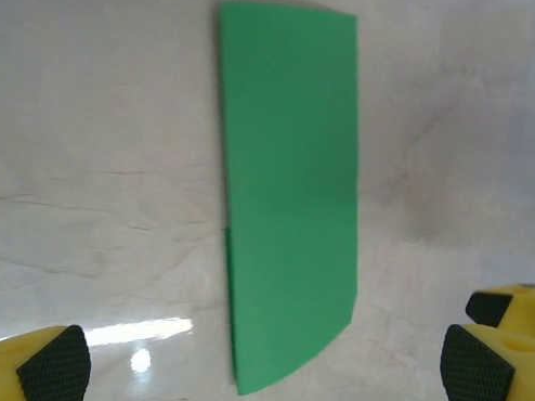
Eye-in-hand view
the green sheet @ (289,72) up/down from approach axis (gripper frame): Up: 3 cm
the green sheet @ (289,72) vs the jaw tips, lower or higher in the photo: Higher
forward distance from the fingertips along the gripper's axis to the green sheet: 15 cm
